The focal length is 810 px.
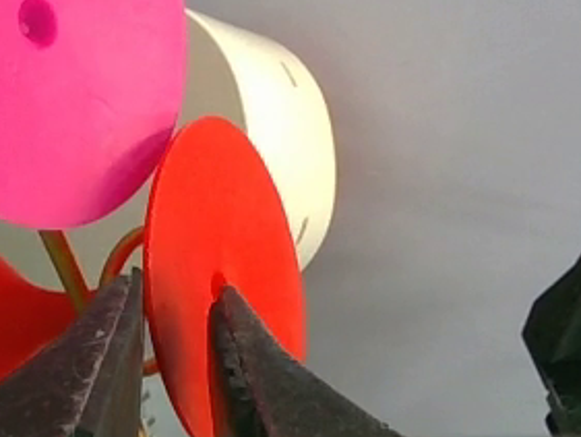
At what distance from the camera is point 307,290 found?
0.733 metres

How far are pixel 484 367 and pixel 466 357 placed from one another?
0.64 inches

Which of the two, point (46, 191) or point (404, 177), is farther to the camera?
point (404, 177)

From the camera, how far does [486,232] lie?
0.671 metres

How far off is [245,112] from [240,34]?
10.5 centimetres

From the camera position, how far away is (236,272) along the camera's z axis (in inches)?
6.88

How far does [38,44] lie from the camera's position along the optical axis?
0.447ft

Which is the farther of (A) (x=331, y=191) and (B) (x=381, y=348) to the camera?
(B) (x=381, y=348)

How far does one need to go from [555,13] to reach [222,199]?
51.6 centimetres

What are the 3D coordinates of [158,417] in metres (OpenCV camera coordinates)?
(-0.139, 0.208, 0.847)

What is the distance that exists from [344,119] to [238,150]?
512mm

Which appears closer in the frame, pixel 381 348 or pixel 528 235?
pixel 528 235

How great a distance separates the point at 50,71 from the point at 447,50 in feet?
1.815

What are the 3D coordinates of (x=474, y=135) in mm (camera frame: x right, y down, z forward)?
(143, -65, 660)

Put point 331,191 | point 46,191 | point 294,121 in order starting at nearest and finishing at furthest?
point 46,191
point 294,121
point 331,191

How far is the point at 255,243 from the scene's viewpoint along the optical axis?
0.619ft

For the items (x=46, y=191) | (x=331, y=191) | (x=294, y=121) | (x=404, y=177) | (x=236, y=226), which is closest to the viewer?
(x=46, y=191)

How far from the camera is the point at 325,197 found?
0.626 meters

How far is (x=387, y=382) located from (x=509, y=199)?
18.9 centimetres

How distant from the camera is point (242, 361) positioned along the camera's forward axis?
0.102m

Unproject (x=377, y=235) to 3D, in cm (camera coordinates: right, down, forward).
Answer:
(7.2, 1.4, 70.1)

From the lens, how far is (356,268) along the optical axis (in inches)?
28.09

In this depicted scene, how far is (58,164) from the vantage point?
138 millimetres
